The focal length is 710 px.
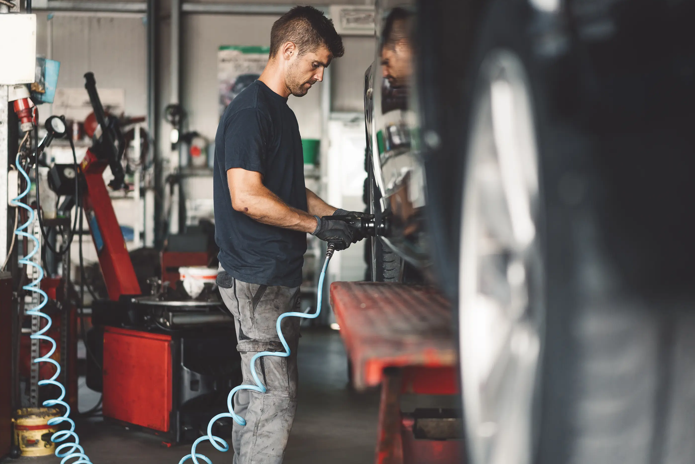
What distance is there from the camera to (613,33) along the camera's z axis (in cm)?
69

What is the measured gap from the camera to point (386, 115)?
1667mm

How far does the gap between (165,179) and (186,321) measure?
15.7 ft

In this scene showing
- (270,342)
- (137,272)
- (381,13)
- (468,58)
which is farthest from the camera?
(137,272)

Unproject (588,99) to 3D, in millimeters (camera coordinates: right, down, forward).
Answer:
(239, -132, 701)

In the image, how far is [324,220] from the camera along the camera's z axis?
2208mm

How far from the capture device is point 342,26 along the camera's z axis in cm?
803

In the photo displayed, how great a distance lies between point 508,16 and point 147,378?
313cm

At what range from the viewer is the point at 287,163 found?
234 centimetres

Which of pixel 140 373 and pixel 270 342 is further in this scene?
pixel 140 373

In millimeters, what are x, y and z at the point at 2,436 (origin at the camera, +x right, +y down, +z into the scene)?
(-1507, 892, 3105)

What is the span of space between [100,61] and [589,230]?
327 inches

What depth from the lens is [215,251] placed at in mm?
6712

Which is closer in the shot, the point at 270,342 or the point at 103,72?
the point at 270,342

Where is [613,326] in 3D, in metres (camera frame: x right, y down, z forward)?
(0.26, 0.09, 0.69)

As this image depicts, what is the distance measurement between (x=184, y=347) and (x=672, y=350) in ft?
9.85

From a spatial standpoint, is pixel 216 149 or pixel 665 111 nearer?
pixel 665 111

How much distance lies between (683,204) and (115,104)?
8136 millimetres

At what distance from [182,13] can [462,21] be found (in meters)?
7.81

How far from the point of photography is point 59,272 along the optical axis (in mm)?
7846

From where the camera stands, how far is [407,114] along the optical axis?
4.65 feet

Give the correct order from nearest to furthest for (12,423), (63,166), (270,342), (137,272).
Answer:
(270,342) < (12,423) < (63,166) < (137,272)

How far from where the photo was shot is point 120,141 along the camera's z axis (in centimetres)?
429
